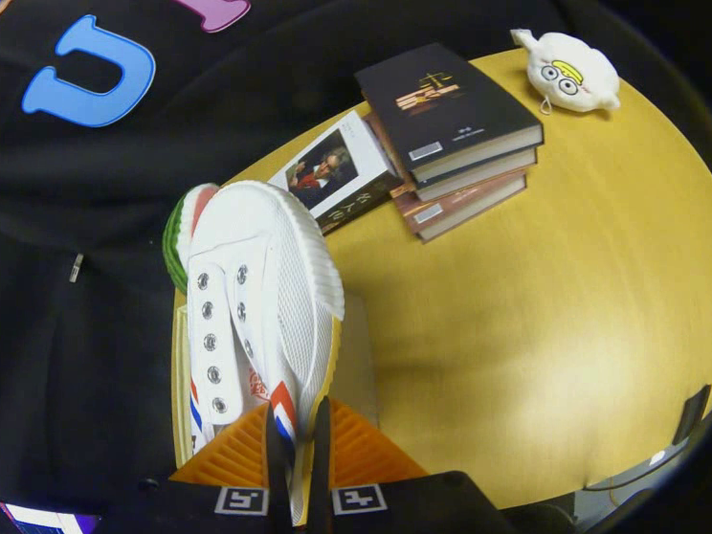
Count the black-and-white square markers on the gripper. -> There are two black-and-white square markers on the gripper.
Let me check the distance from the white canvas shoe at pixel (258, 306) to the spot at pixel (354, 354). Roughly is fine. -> The distance is about 26 cm.
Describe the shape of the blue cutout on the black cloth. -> The blue cutout is shaped like the letter U.
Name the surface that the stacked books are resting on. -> A yellow-gold tabletop
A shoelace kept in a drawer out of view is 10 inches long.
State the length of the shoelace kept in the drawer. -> The shoelace in the drawer is 10 inches long.
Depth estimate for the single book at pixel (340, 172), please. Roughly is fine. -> The single book at pixel (340, 172) sits about 45 cm away.
